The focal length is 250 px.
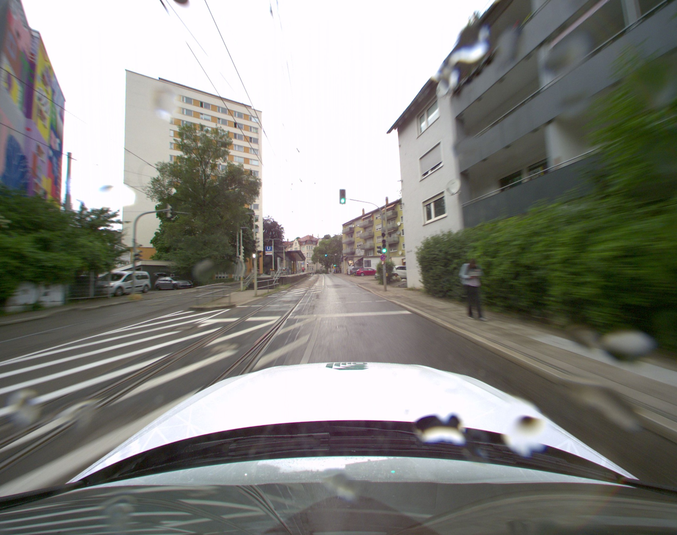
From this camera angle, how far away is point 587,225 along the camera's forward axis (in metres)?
4.64

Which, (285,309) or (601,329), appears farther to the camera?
(285,309)

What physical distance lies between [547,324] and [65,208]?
26098 millimetres

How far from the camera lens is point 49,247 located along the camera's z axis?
1305 cm

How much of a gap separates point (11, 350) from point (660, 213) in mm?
12384

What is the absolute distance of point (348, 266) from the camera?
2569 inches

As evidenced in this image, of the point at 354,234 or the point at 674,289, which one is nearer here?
the point at 674,289

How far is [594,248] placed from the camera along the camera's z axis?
4267mm

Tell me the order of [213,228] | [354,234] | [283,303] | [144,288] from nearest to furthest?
[283,303], [144,288], [213,228], [354,234]

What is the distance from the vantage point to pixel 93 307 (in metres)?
12.7

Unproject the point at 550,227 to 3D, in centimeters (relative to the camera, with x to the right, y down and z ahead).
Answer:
(439, -80, 537)

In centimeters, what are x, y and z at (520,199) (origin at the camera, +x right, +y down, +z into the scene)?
(652, -240, 931)

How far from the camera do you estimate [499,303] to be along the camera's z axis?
25.6ft

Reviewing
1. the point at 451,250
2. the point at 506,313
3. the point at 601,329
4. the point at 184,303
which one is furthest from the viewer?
the point at 184,303

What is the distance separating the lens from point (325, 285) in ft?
76.2

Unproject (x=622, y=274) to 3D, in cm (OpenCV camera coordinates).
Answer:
(454, 14, 412)

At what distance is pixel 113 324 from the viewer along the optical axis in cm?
814

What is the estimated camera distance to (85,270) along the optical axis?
1429 cm

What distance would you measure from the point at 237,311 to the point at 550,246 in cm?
986

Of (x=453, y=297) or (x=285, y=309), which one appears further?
(x=453, y=297)

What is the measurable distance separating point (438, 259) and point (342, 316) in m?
5.67

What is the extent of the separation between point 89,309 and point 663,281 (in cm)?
1934

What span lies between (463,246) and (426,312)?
2954mm
